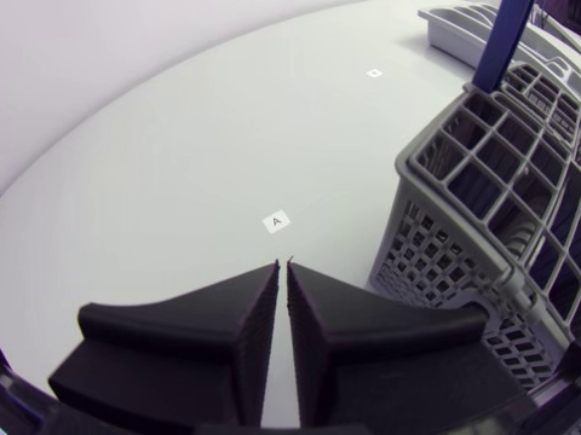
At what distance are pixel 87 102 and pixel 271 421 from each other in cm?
52.2

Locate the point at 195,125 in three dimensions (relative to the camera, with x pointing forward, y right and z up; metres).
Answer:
(0.291, -0.110, 0.106)

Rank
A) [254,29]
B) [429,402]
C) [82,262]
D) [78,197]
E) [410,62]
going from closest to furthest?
1. [429,402]
2. [82,262]
3. [78,197]
4. [410,62]
5. [254,29]

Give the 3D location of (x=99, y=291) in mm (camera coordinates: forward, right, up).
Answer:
(200, -172, -72)

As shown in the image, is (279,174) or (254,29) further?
(254,29)

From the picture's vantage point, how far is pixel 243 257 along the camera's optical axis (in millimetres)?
202

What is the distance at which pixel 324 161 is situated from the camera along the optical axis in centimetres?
23.7

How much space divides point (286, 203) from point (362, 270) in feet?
0.26

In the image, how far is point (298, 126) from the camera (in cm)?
26.5

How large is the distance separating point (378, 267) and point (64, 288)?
290 millimetres

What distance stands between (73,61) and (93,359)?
19.16 inches

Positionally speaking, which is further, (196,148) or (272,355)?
(196,148)

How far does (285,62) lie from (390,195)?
24.9cm

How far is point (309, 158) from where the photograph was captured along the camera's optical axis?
24.1 centimetres

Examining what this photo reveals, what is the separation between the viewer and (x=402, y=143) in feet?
0.78

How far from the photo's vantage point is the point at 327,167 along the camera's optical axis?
0.23 m

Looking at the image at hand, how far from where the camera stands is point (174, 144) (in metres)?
0.28

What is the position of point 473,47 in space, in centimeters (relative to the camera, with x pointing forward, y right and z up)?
(25.8, 25.5, 22.5)

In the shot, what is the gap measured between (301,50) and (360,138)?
0.21 metres

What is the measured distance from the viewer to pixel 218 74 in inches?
13.56

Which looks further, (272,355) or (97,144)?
(97,144)

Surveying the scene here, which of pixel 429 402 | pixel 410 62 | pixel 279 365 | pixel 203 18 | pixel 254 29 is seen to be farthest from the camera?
pixel 254 29

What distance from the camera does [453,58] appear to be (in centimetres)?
30.7
